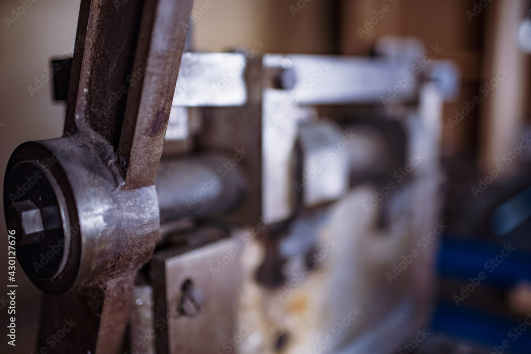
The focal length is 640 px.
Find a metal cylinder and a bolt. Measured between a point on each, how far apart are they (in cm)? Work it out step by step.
Metal cylinder: at (198, 186), depth ≈ 40.2 cm
Bolt: at (28, 221), depth ≈ 30.6 cm
Difference across the image ≈ 7.4 cm
Depth difference = 40.2 − 30.6 = 9.6 cm
Straight-line distance = √(difference across the image² + depth difference²) = √(7.4² + 9.6²) = 12.1 cm
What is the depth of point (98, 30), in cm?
32.9
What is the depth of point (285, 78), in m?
0.424
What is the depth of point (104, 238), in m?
0.307
